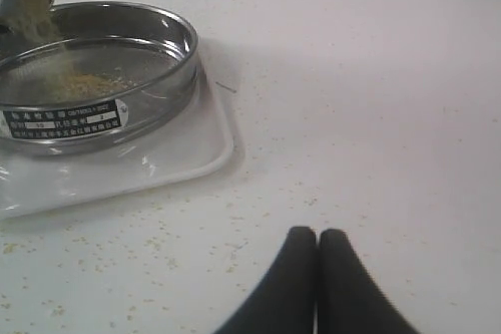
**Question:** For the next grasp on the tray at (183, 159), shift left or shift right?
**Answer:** Left

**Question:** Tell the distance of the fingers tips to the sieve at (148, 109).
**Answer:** 12.0 in

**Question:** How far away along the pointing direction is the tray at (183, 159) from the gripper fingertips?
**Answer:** 10.2 in

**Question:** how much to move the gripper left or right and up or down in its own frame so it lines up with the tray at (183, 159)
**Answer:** Left 4.0 in and down 3.3 in

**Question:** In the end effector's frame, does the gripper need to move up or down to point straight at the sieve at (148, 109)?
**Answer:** Down

